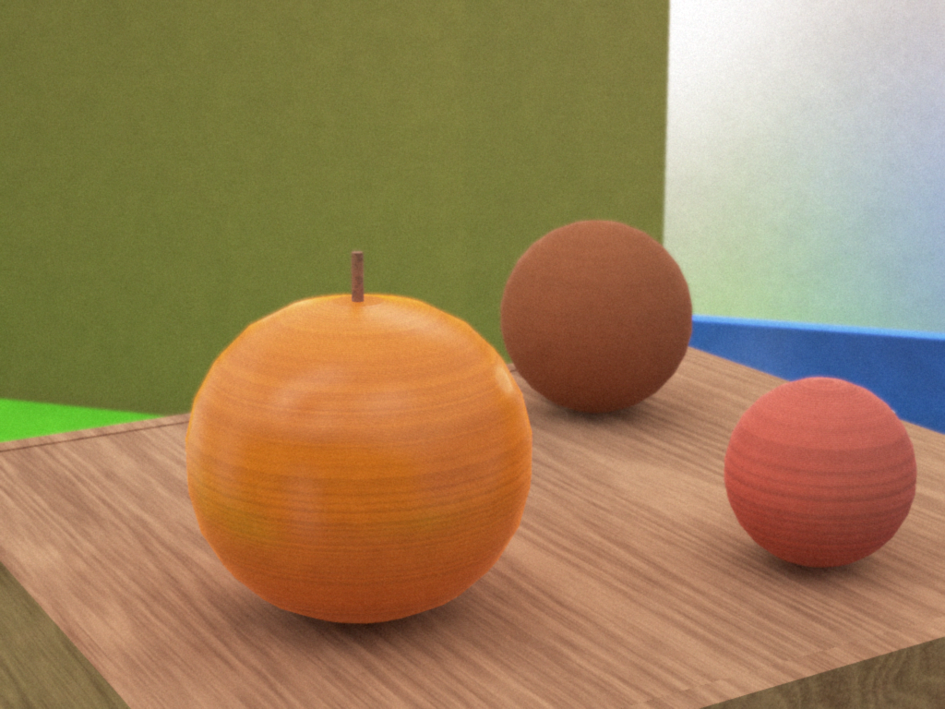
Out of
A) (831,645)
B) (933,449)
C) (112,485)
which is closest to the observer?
(831,645)

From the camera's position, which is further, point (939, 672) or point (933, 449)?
point (933, 449)

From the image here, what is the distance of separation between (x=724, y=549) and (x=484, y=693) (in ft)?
0.310

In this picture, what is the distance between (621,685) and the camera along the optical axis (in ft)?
1.069

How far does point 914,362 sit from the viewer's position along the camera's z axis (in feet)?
4.680

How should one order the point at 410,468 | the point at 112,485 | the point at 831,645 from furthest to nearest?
1. the point at 112,485
2. the point at 831,645
3. the point at 410,468

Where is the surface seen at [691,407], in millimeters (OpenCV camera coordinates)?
(66, 16, 509)

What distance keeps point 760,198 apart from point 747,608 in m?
2.672

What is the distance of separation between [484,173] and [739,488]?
3.921 metres

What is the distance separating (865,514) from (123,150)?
14.360ft

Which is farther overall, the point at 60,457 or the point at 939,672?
the point at 60,457

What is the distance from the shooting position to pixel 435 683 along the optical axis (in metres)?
0.326

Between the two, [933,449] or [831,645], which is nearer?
[831,645]

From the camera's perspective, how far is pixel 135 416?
4732mm

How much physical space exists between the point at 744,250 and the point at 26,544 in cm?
268.4

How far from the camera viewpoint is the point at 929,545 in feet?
1.308

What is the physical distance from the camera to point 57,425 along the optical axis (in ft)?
15.267

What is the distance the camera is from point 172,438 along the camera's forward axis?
1.569 ft

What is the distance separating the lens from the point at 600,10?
4.074 meters

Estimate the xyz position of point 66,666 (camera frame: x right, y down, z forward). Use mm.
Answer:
(-84, 64, 350)

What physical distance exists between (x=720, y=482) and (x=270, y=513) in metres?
0.157

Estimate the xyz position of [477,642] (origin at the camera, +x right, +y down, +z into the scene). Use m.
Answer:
(0.001, 0.059, 0.345)

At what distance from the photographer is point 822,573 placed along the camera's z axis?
381 mm
